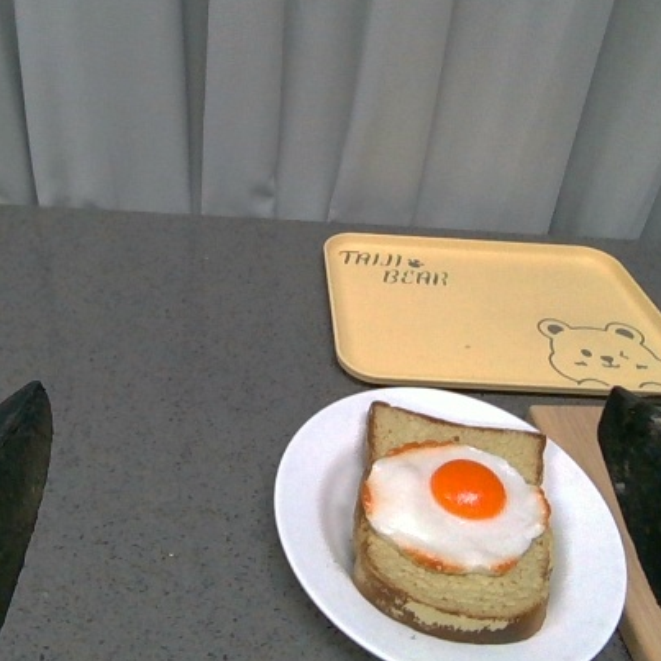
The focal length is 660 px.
[request] What's the hand-relative offset to the bread at <460, 606>?
[reply] 9.0 centimeters right / 23.5 centimeters down / 12.4 centimeters forward
